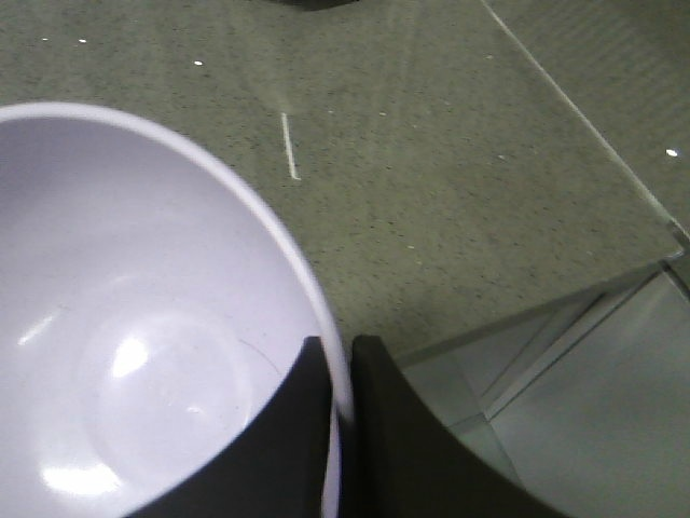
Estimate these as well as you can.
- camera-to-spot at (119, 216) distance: 0.152 metres
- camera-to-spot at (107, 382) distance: 0.161 metres
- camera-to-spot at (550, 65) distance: 0.591 metres
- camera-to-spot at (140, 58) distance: 0.590 metres
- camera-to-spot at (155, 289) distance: 0.162 metres
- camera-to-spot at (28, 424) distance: 0.155 metres
